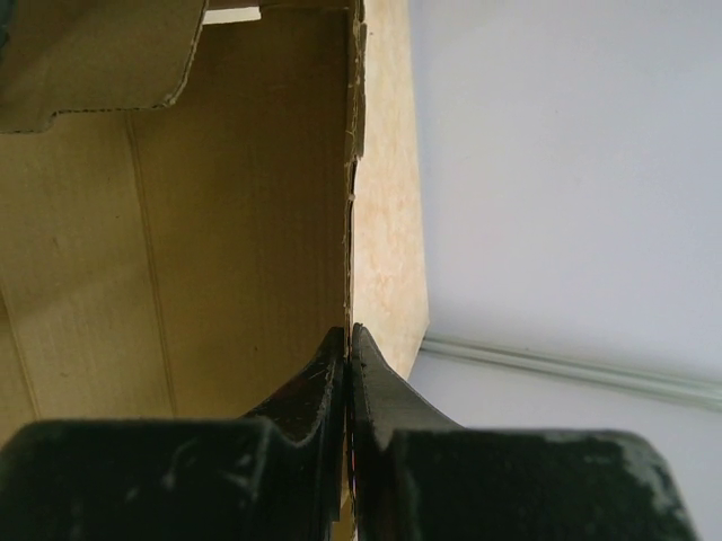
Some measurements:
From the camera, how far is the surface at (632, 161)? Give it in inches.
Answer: 19.7 inches
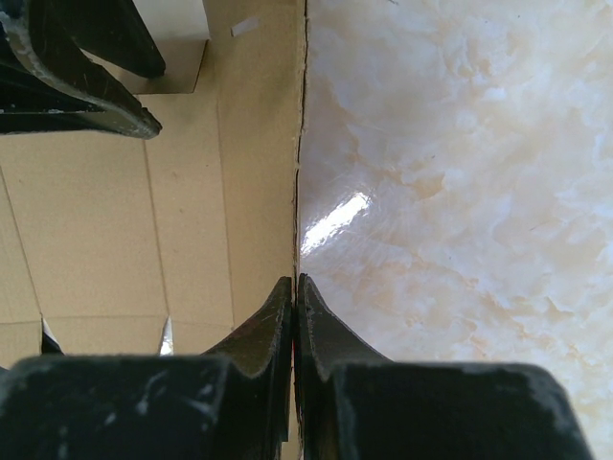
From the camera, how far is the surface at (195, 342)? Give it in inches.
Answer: 10.6 inches
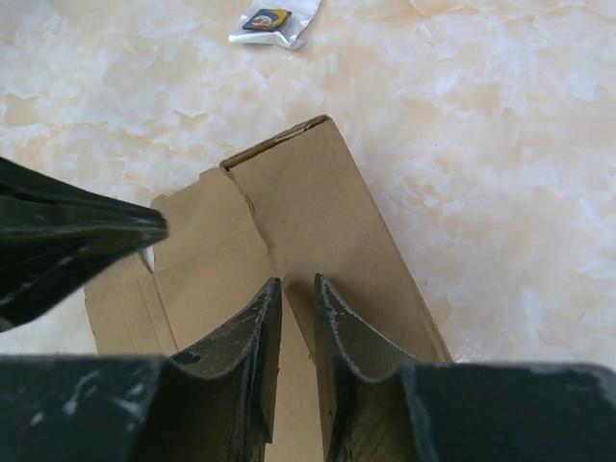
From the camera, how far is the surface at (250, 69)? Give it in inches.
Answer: 10.7 inches
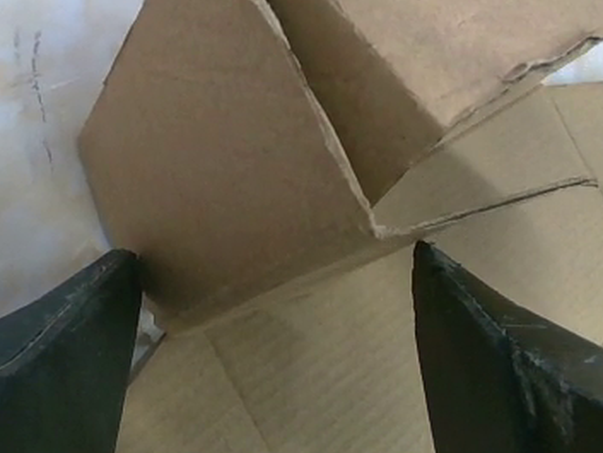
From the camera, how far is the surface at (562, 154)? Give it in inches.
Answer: 10.1 inches
